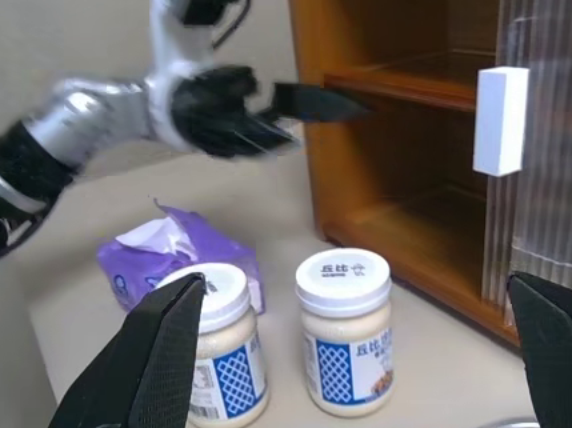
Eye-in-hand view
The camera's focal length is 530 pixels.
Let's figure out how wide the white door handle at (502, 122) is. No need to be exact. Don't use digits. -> three centimetres
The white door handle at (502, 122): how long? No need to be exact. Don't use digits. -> six centimetres
